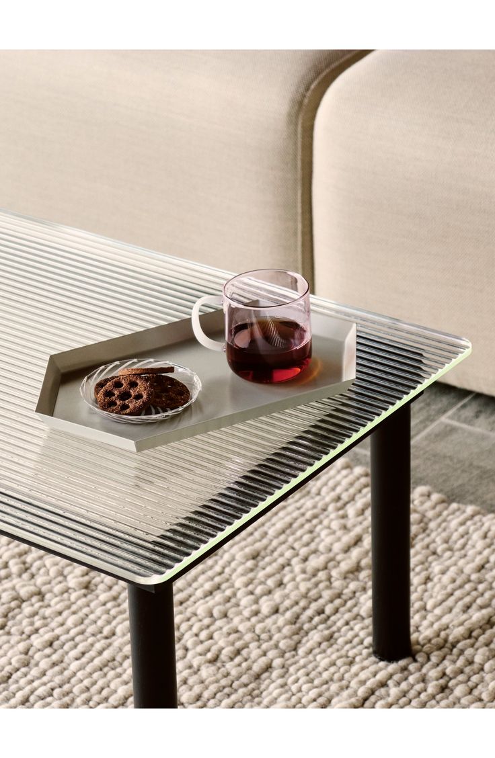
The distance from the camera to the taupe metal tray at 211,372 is 1.64 metres.
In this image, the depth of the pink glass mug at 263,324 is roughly 1.58 metres.
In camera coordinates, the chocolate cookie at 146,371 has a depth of 1.60 metres.
